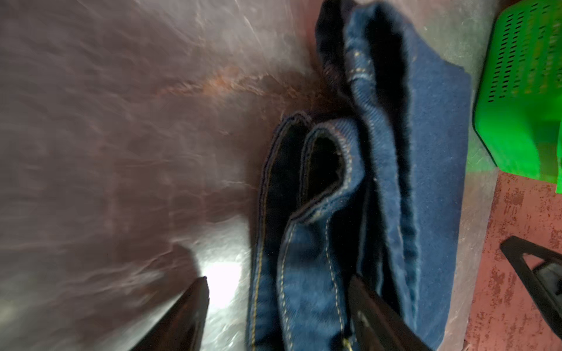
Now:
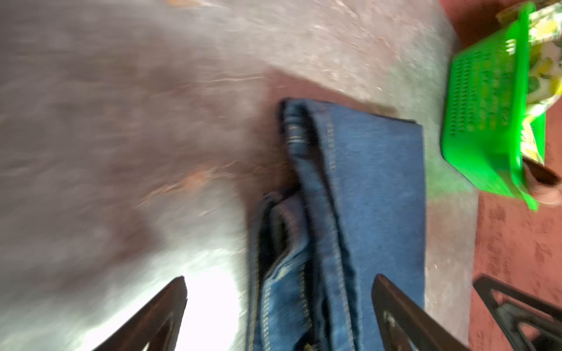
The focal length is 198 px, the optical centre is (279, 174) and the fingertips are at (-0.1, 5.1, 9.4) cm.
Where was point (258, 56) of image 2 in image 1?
out of view
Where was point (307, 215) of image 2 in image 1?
[361, 140]
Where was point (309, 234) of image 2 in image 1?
[365, 166]
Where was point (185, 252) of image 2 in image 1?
[201, 178]
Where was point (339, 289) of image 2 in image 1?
[398, 237]
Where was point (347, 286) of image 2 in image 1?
[404, 239]
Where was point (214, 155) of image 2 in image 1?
[242, 60]
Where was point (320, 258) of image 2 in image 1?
[378, 196]
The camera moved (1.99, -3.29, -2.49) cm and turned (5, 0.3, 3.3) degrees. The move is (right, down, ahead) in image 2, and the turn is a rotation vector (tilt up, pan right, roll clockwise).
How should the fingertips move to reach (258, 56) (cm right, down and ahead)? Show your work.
Same point in image 1: out of view, so can't triangulate
Depth ~ 14.6 cm
Right of the camera ~ -1.6 cm
Down from the camera ~ -8.2 cm
Offset = (right, down, depth) - fingertips = (-1.6, -8.2, 14.6) - (-0.1, 5.1, 9.4) = (-1.5, -13.3, 5.2) cm
Between the fingers? no
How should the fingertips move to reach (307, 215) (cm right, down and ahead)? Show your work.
Same point in image 1: (361, 140)
Lens distortion: small
With the camera's turn undone = (361, 140) rotated by (-5, -0.3, -3.3) degrees = (357, 153)
Shift in y = 153 - 215 = -62 px
Pixels from centre = 153 - 174 = -21 px
Depth = (focal length * move down - pixels from centre * move ahead) / shift = (198 * (-3.29) - (-21) * (-2.49)) / (-62) = (-651.42 - 52.29) / (-62) = -703.71 / (-62) = 11.4 cm
Right of the camera = (x - centre x) * depth / focal length = (307 - 279) * 11.4 / 198 = 1.6 cm
Down from the camera = (y - centre y) * depth / focal length = (215 - 174) * 11.4 / 198 = 2.4 cm
Offset = (right, down, depth) - fingertips = (1.6, 2.4, 11.4) - (-0.1, 5.1, 9.4) = (1.7, -2.7, 2.0) cm
Between the fingers? no
